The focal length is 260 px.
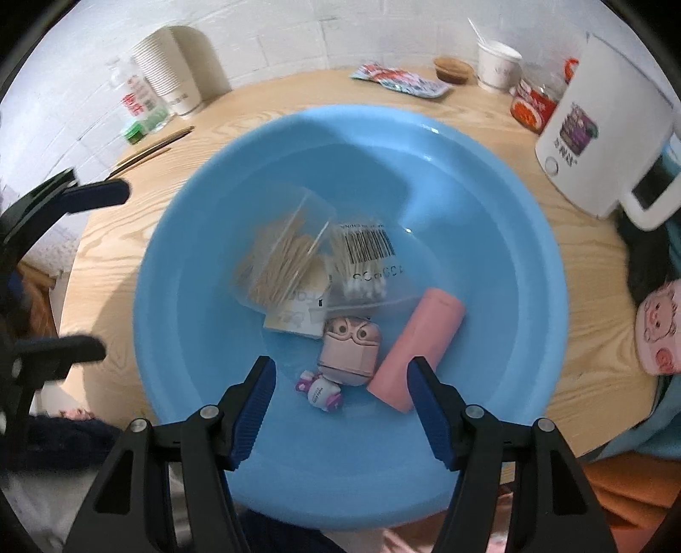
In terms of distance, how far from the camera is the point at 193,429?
0.06 metres

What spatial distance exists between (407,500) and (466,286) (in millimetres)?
155

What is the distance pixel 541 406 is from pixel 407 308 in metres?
0.13

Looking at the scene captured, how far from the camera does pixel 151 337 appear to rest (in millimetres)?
126

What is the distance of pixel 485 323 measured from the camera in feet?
0.53

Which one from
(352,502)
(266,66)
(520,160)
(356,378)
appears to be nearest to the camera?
(352,502)

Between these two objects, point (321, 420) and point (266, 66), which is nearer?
point (321, 420)

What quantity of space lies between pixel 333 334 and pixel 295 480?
0.327ft

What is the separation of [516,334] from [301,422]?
0.15 metres

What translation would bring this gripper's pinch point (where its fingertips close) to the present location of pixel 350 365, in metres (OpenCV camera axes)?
(0.007, 0.016, 0.041)

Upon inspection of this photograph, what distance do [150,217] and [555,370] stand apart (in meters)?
0.44

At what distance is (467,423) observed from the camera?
0.07 m

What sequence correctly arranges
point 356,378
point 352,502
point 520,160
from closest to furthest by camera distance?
point 352,502 → point 356,378 → point 520,160

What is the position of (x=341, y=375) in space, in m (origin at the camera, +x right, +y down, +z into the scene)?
(0.002, 0.059, 0.171)

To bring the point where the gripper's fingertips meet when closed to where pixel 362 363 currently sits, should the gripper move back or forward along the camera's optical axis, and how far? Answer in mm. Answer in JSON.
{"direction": "forward", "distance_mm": 42}

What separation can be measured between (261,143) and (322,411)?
216 mm

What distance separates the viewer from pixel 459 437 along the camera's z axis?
6.3 centimetres

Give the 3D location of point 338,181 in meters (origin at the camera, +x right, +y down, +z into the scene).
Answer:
(0.000, -0.091, 0.213)

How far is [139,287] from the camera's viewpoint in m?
0.13

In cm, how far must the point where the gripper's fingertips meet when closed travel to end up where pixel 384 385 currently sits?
5.2

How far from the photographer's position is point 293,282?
0.651ft

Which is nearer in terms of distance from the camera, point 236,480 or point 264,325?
point 236,480

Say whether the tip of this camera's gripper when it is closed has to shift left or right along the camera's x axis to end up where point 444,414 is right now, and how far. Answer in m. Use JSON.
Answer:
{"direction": "right", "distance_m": 0.033}

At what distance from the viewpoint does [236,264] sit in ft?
0.69

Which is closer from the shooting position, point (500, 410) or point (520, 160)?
point (500, 410)

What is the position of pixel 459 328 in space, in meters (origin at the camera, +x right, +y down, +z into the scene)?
(0.093, 0.032, 0.185)

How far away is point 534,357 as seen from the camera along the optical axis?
0.11 metres
